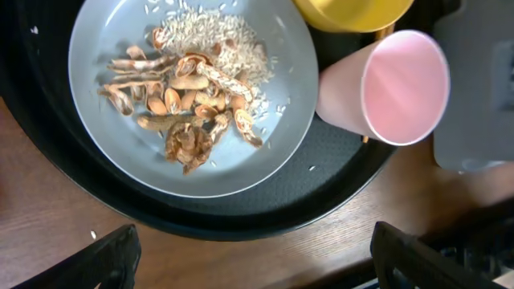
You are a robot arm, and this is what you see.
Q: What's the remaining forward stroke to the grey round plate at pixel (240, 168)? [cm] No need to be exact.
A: The grey round plate at pixel (240, 168): 13 cm.
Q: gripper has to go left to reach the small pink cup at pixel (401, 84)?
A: no
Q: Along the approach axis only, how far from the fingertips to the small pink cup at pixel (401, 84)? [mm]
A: Approximately 145 mm.
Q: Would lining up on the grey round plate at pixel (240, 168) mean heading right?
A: no
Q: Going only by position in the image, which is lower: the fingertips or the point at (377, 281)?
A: The point at (377, 281) is lower in the image.
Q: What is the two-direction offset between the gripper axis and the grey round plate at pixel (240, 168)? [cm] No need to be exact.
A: It's 1 cm to the left and 5 cm down in the gripper's frame.
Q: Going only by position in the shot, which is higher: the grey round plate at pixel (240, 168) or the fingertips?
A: In the shot, the grey round plate at pixel (240, 168) appears higher than the fingertips.
